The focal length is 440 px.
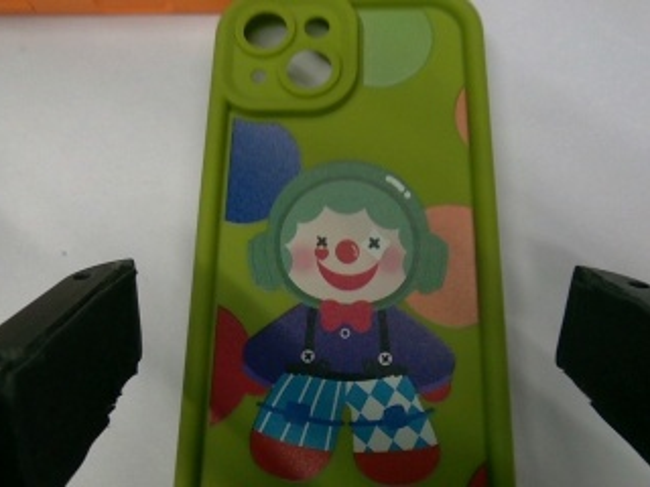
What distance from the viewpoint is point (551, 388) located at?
4.33 inches

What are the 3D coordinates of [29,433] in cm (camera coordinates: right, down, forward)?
(-3.8, 2.5, 5.5)

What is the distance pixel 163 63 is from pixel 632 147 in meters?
0.14

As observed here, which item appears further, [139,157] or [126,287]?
[139,157]

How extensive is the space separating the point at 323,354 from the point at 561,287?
0.06m

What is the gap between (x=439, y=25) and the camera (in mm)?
122

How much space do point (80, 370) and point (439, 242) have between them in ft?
0.26

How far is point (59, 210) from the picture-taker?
0.13 m

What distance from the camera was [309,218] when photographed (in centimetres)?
11.1

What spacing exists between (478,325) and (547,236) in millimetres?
34

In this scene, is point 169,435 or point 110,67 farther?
point 110,67

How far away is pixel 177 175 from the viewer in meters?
0.13

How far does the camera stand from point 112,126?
5.18 inches

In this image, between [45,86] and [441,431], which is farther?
[45,86]

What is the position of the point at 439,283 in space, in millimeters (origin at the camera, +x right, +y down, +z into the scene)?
(27, 9, 106)

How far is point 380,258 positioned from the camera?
10.7 centimetres

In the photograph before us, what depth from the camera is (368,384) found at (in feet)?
0.33

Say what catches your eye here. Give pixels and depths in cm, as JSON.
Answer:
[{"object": "green case", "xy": [346, 203], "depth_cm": 11.1}]
